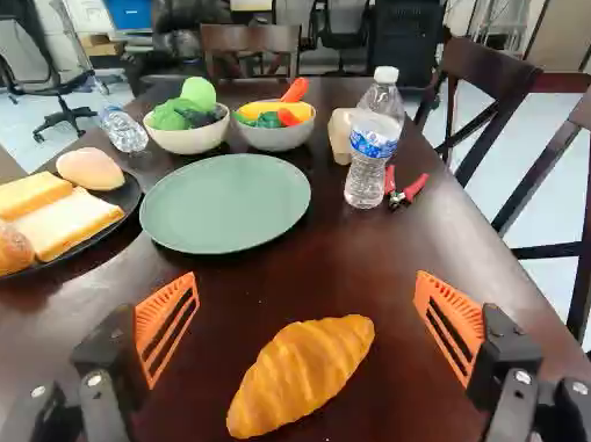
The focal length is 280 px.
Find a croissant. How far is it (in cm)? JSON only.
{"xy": [303, 367], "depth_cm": 21.0}
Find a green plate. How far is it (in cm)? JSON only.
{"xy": [221, 204], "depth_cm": 42.3}
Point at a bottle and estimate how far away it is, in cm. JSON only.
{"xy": [128, 137], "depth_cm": 53.2}
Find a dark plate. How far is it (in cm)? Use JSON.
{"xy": [125, 196], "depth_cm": 43.9}
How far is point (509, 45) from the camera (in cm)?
340.8
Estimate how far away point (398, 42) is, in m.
2.57
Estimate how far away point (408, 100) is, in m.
2.87
